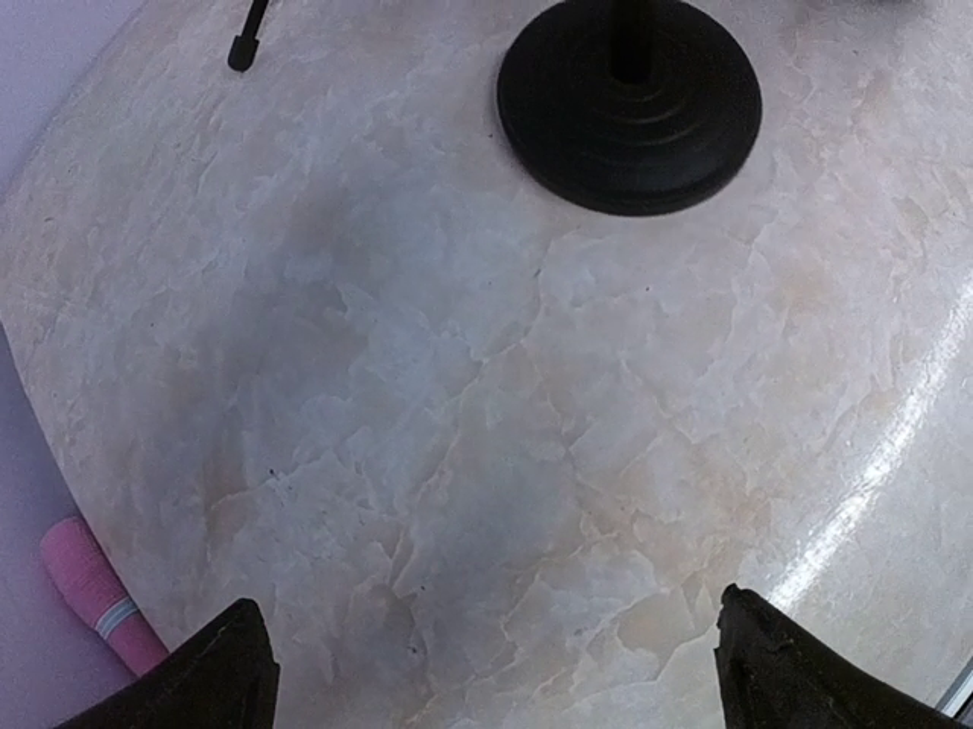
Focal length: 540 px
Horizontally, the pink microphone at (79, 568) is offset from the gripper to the left.
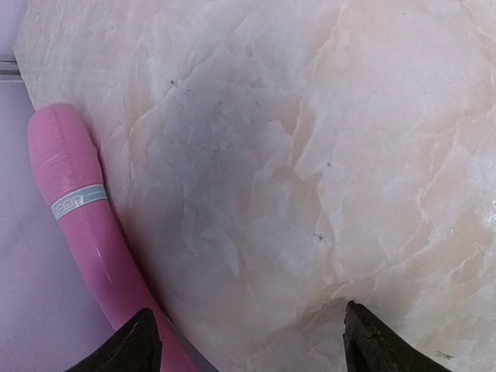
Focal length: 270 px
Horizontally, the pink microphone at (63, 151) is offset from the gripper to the left.
